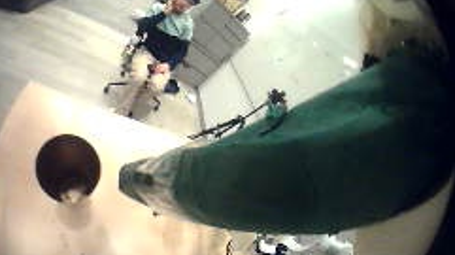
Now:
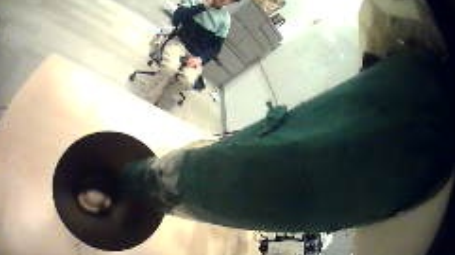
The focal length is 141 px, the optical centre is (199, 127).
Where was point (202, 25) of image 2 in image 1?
[166, 31]
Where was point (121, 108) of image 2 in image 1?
[90, 121]
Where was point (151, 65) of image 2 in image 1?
[124, 75]
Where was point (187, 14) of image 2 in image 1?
[150, 23]
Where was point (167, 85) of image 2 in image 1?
[137, 95]
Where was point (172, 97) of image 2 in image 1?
[146, 103]
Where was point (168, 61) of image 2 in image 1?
[136, 71]
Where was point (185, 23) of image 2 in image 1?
[150, 32]
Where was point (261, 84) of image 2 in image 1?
[233, 81]
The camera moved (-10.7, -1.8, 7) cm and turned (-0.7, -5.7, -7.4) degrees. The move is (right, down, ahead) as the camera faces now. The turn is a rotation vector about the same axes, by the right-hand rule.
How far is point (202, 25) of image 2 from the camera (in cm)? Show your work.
In image 1: (166, 31)
Lens distortion: too large to triangulate
Depth by eye ≈ 109.2 cm
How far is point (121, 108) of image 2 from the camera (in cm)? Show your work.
In image 1: (90, 121)
Lens distortion: too large to triangulate
Depth by eye ≈ 40.5 cm
